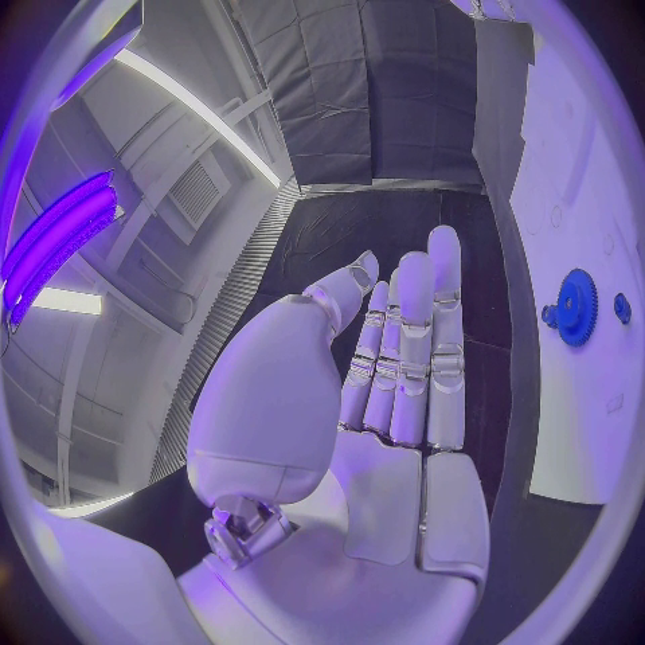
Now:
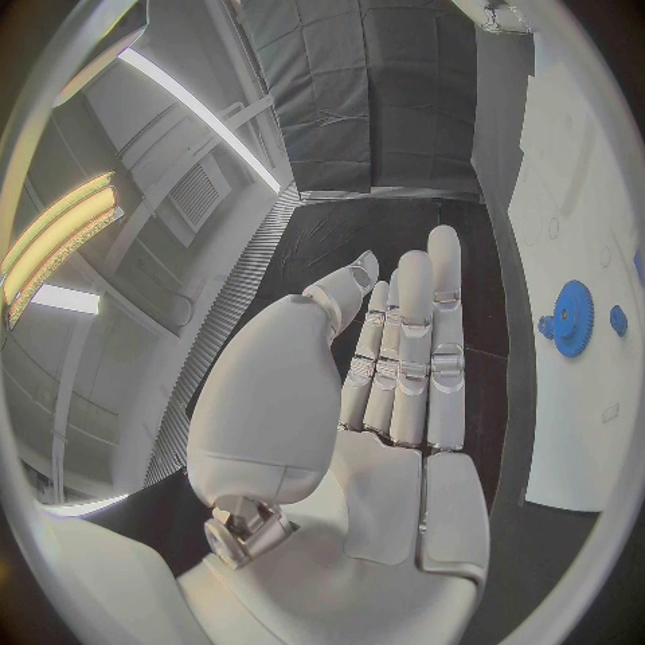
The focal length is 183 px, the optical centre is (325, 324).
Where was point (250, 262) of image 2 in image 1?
[251, 258]
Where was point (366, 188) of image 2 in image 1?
[367, 180]
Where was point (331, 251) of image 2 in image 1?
[332, 245]
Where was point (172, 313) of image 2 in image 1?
[175, 311]
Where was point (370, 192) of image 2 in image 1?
[371, 184]
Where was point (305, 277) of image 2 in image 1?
[306, 272]
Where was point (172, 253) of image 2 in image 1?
[173, 251]
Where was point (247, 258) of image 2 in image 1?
[249, 254]
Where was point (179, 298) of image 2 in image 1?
[181, 296]
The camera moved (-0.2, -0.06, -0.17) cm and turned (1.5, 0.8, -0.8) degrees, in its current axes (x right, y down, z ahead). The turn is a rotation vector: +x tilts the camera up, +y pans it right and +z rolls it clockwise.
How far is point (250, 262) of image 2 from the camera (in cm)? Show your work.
Match in image 1: (251, 258)
Lens distortion: too large to triangulate
Depth ≈ 152.1 cm
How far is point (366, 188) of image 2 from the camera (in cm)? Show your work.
Match in image 1: (367, 180)
Lens distortion: too large to triangulate
Depth ≈ 120.4 cm
